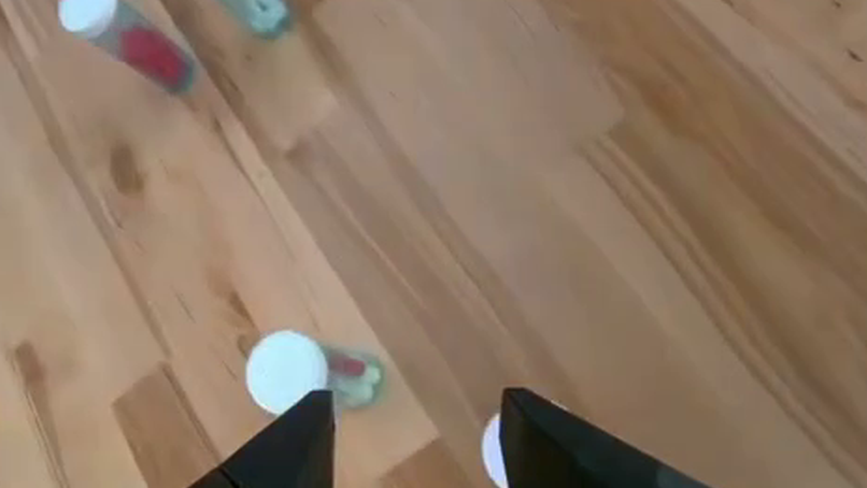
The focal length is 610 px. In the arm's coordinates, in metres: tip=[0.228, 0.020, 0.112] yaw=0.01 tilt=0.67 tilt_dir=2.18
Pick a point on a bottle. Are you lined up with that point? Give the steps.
Bottle: at (303, 373)
Going straight down, the gripper lands at: (539, 415)
Offset right in the picture ≈ -0.062 m
Offset up in the picture ≈ 0.013 m
Picture right, in the arm's axes = (cos(yaw), sin(yaw)) = (cos(0.01), sin(0.01)) = (1.000, 0.010)
Picture up, in the arm's axes = (-sin(yaw), cos(yaw)) = (-0.010, 1.000)
Move = offset right · picture right + offset up · picture up = -0.062 · (1.000, 0.010) + 0.013 · (-0.010, 1.000) = (-0.062, 0.012) m
Goal = tip + move = (0.228, 0.020) + (-0.062, 0.012) = (0.166, 0.032) m
Distance to move = √((-0.062)² + 0.012²) = 0.063 m
Lined up (within 0.02 m)? 0.063 ≥ 0.02, so no
